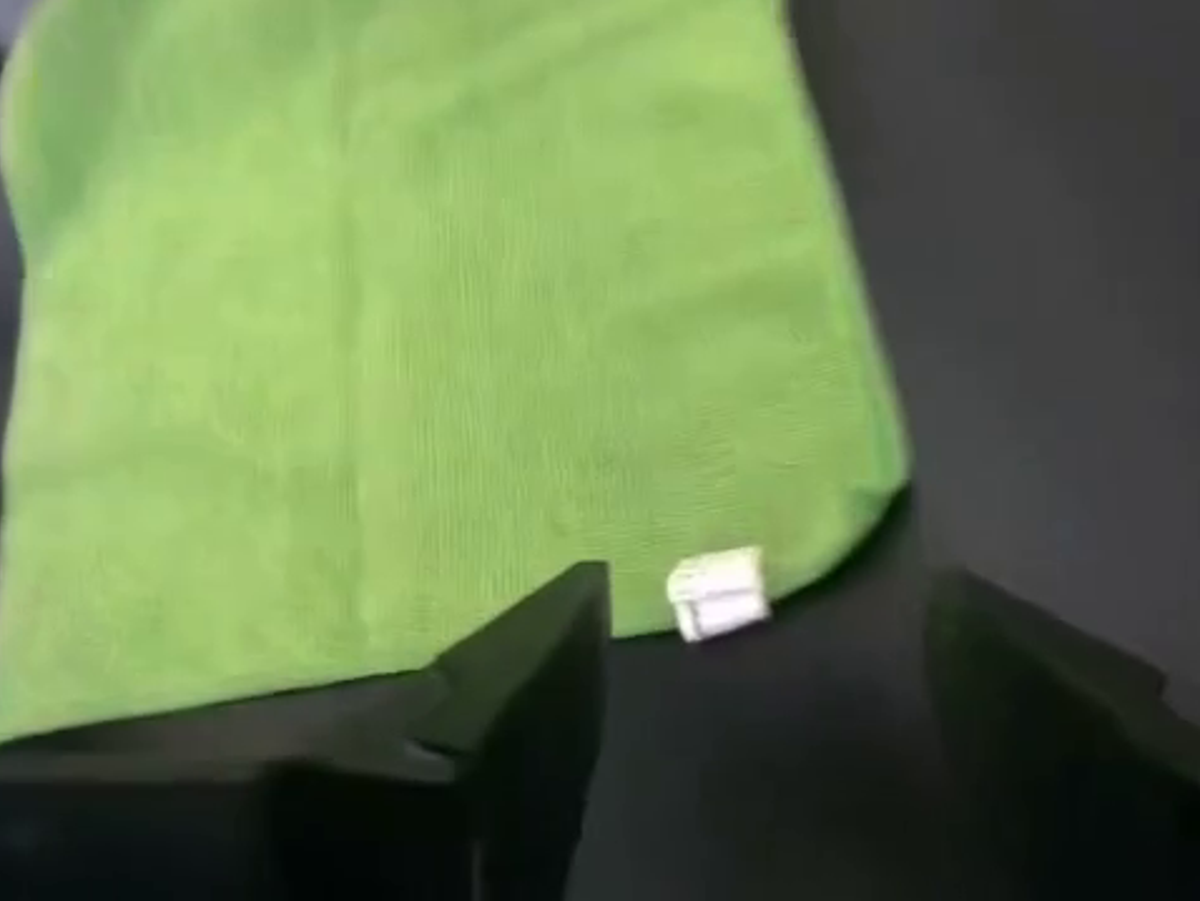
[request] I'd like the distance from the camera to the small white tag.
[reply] I'd say 8 inches.
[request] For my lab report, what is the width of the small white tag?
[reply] Roughly 1 inch.
